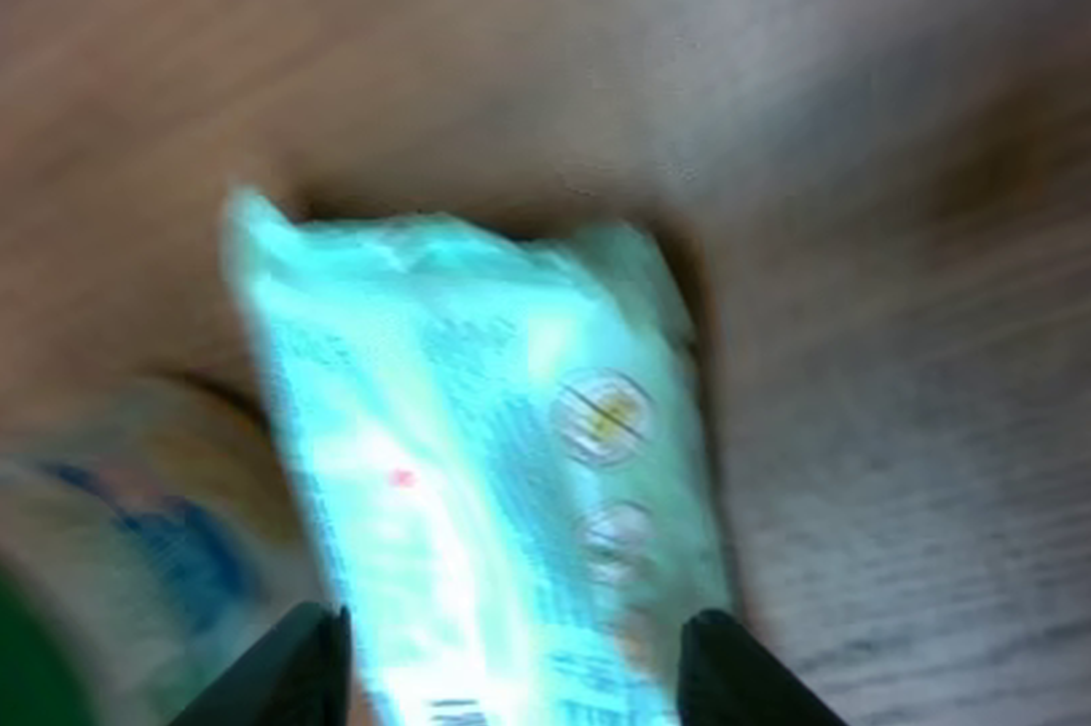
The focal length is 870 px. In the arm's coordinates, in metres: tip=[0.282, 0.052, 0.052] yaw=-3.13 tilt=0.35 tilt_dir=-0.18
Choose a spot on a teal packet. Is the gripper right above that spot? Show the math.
Teal packet: pixel (478, 373)
Going straight down, the gripper lands at: (609, 482)
Error right in the image: about -0.020 m
Error up in the image: about 0.015 m
Image right, in the arm's axes = (cos(yaw), sin(yaw)) = (cos(-3.13), sin(-3.13)) = (-1.000, -0.012)
Image up, in the arm's axes = (-sin(yaw), cos(yaw)) = (0.012, -1.000)
Move = error right * image right + error up * image up = -0.020 * (-1.000, -0.012) + 0.015 * (0.012, -1.000) = (0.020, -0.015) m
New position = tip + move = (0.282, 0.052) + (0.020, -0.015) = (0.302, 0.037) m
Distance to move = sqrt(0.020^2 + (-0.015)^2) = 0.025 m
Lined up (within 0.02 m)? 0.025 >= 0.02, so no
